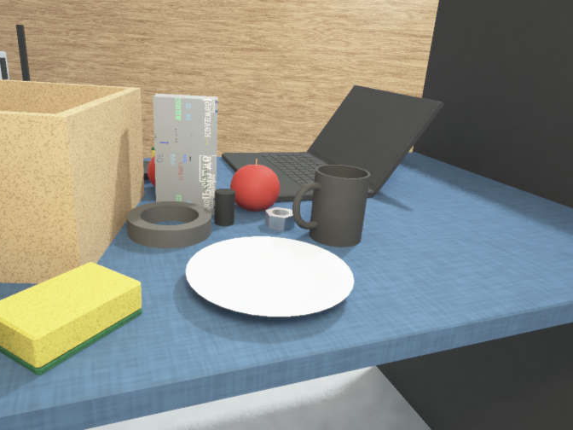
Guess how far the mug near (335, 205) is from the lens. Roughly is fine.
Roughly 57 centimetres
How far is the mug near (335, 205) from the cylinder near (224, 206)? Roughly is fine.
Roughly 16 centimetres
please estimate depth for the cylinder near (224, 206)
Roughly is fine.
Roughly 62 centimetres
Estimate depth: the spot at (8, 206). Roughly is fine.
Roughly 42 centimetres
